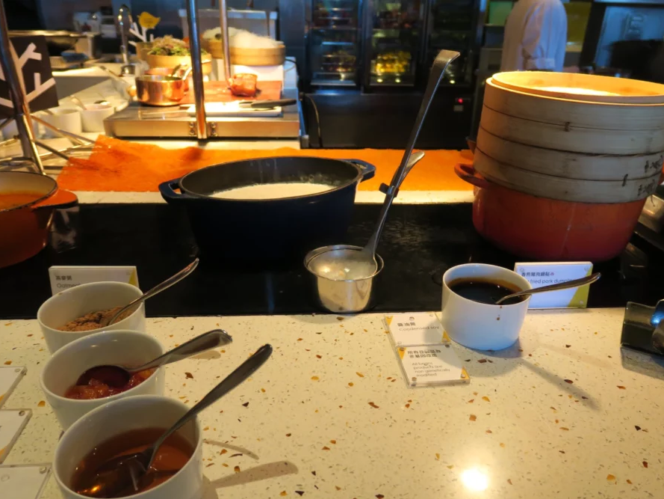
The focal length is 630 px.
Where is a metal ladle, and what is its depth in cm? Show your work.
Position in the image: (365, 256)
Opposite edges: (337, 280), (457, 52)
Size in the image = √((457 - 337)² + (280 - 52)²) = 258 px
Real size ≈ 35.5 cm
Depth = focal length · real size / size in the image = 630 · 35.5 / 258 = 86.7 cm
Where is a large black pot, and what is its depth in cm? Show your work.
Position in the image: (269, 215)
Opposite edges: (169, 203), (352, 198)
Size in the image = √((352 - 169)² + (203 - 198)²) = 183 px
Real size ≈ 26.7 cm
Depth = focal length · real size / size in the image = 630 · 26.7 / 183 = 91.9 cm
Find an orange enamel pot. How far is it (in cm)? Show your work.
Position in the image: (549, 223)
Opposite edges: (473, 208), (630, 238)
Size in the image = √((630 - 473)² + (238 - 208)²) = 160 px
Real size ≈ 23.3 cm
Depth = focal length · real size / size in the image = 630 · 23.3 / 160 = 91.7 cm
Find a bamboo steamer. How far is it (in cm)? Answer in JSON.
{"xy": [582, 112], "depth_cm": 82.3}
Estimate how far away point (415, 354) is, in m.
0.758
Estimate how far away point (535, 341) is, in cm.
79.2
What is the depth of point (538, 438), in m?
0.656
